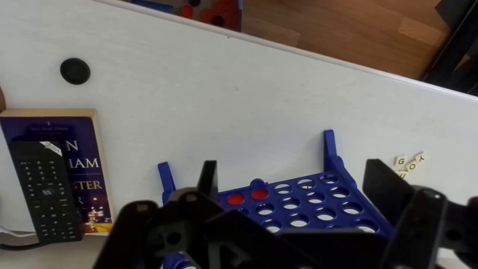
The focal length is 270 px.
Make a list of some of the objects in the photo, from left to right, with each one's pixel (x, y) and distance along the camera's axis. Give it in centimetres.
- black remote control: [40, 167], 33.1 cm
- black round disc: [75, 71], 33.6 cm
- purple paperback book: [77, 130], 34.4 cm
- black round disc: [217, 20], 72.3 cm
- blue connect four board: [331, 198], 36.7 cm

